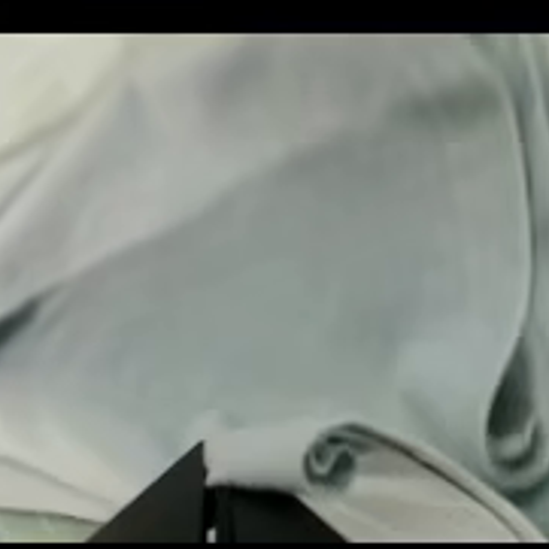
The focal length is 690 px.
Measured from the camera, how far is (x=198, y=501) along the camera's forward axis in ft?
0.490

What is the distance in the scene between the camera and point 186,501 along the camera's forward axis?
14.6 cm

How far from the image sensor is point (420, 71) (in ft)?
0.790

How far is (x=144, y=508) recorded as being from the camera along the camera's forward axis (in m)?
0.142

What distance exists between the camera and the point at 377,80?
24.8 centimetres

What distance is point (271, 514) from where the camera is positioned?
141 mm

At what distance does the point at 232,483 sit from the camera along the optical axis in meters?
0.161

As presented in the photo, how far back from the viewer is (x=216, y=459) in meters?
0.175

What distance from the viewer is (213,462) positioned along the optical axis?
0.174 meters
